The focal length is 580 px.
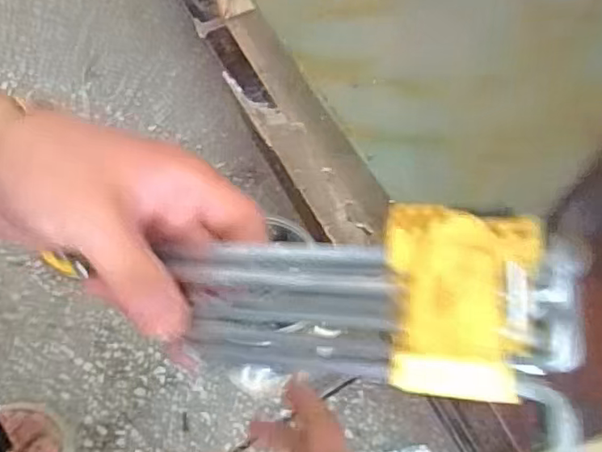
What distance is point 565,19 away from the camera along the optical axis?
54.3cm

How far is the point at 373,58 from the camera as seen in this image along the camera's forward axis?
0.532 meters

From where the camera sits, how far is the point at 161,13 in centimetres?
79.7

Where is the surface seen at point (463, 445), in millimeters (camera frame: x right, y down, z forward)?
(134, 180, 472)

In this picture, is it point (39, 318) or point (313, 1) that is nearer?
point (313, 1)

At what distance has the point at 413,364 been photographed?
18.4 cm

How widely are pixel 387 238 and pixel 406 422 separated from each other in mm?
436

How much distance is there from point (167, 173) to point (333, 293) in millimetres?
84

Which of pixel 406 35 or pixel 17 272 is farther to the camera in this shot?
pixel 17 272

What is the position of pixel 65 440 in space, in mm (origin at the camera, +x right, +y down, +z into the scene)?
(-225, 206, 572)

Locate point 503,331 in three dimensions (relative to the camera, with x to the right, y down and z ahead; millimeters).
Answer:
(62, 32, 174)

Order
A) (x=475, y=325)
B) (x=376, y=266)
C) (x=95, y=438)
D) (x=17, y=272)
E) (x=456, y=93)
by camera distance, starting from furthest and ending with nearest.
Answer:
1. (x=17, y=272)
2. (x=95, y=438)
3. (x=456, y=93)
4. (x=376, y=266)
5. (x=475, y=325)

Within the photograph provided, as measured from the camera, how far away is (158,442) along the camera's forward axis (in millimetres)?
583

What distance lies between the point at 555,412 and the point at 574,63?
17.62 inches

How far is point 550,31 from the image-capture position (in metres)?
0.539

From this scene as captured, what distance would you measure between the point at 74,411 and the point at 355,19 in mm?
476

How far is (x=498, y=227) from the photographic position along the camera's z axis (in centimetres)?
19.0

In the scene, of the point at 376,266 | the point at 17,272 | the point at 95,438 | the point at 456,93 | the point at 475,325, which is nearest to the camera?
the point at 475,325

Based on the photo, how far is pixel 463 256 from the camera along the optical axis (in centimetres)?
18.9

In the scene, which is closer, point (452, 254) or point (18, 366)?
point (452, 254)

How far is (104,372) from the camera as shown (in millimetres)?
612

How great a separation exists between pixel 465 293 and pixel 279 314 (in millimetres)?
71

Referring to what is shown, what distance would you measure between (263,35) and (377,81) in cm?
18.9
